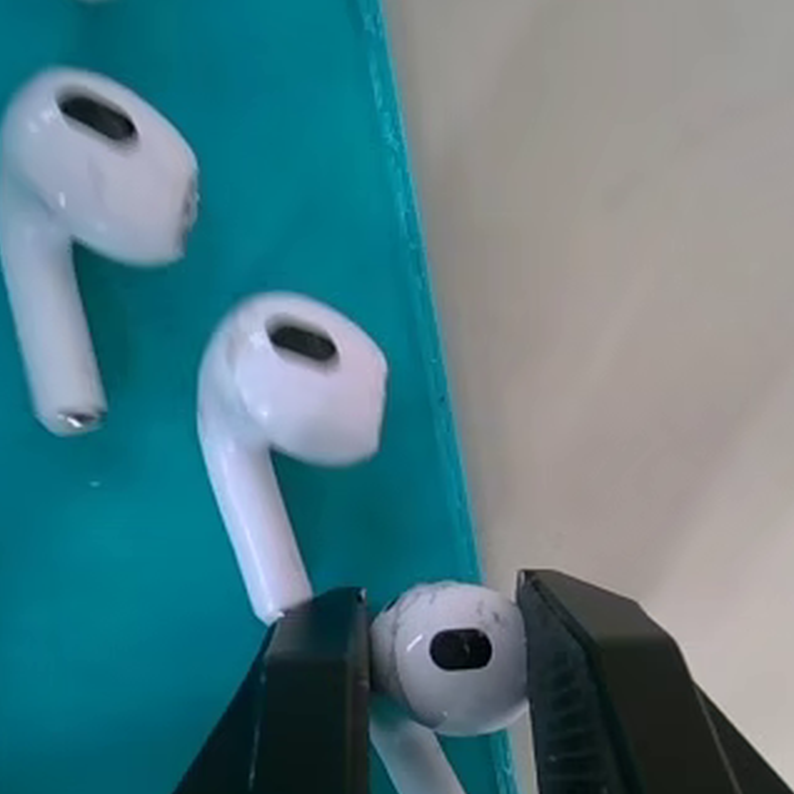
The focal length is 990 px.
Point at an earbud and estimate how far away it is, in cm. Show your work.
Location: (93, 168)
Opposite edges: (1, 250), (183, 250)
Apparent span = 183 - 1 = 182 px
Physical span ~ 2.1 cm
Distance from the camera = focal length * physical span / apparent span = 990 * 2.1 / 182 = 11.4 cm
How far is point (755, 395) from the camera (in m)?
0.14
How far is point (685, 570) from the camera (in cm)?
14.6
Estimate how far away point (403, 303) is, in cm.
12.9
